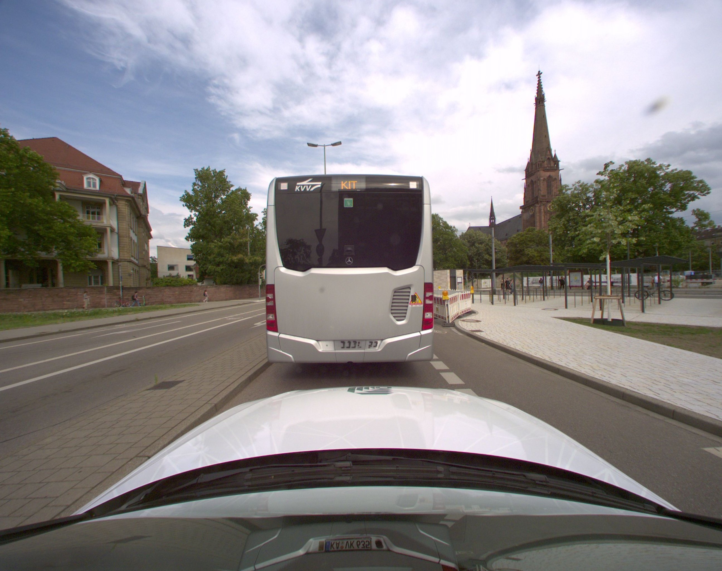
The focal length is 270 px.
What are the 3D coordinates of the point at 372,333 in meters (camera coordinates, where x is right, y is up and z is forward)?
(0.10, -0.73, 3.98)

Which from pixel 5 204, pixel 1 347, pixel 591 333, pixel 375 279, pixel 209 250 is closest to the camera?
pixel 375 279

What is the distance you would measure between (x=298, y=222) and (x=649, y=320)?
14.1m

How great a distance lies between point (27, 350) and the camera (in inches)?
346

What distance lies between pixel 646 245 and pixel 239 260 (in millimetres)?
61958

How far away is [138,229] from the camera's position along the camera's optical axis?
48872mm

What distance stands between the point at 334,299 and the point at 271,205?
1.66 m

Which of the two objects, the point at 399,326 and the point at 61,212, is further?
the point at 61,212

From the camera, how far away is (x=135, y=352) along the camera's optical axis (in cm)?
718

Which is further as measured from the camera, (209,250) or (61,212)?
(209,250)

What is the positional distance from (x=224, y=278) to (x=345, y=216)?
41.9 m

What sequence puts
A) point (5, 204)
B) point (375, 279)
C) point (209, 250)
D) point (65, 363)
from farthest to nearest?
1. point (209, 250)
2. point (5, 204)
3. point (65, 363)
4. point (375, 279)

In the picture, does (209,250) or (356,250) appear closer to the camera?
(356,250)

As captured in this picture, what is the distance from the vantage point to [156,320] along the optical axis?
17356 millimetres

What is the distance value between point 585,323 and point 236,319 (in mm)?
16072

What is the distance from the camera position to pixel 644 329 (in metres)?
9.24

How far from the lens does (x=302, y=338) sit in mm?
3923

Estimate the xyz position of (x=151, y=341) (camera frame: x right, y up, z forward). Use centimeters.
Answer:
(-709, -189, 893)

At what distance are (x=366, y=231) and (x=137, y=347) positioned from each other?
844cm

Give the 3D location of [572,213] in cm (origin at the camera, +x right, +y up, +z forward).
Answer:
(3922, 1319, 5126)

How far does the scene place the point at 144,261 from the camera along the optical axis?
2060 inches

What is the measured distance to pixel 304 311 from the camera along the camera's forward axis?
13.0ft

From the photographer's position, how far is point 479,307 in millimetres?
15836
